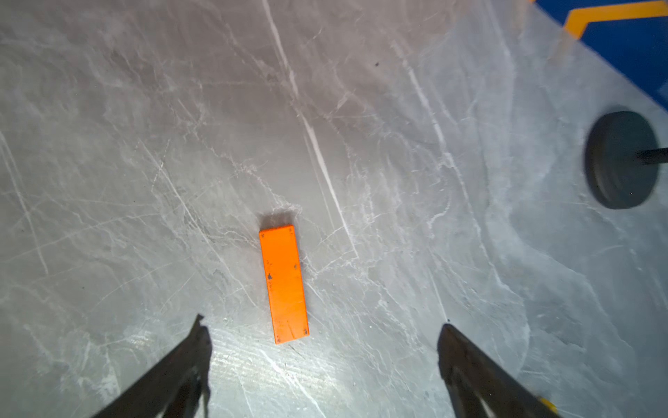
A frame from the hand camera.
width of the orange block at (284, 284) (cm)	3
